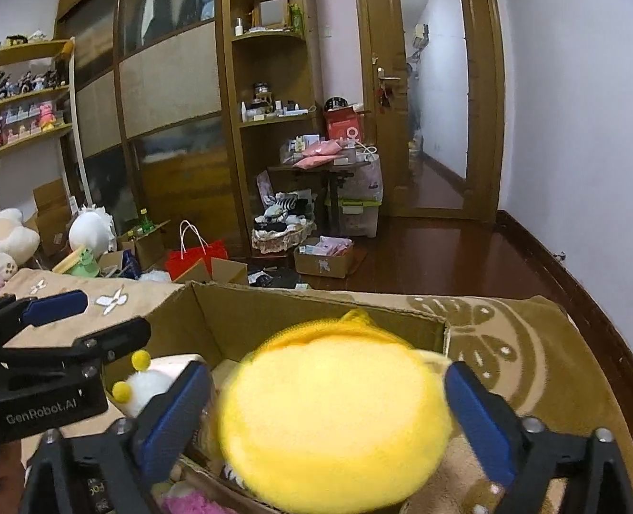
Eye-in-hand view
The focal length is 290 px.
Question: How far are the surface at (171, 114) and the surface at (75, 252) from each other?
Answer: The distance is about 0.815 meters.

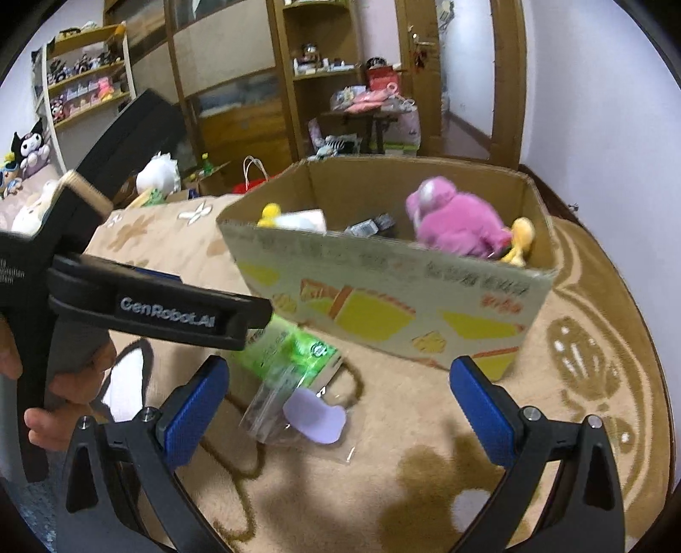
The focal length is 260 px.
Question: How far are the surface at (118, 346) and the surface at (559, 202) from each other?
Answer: The distance is about 1.923 meters.

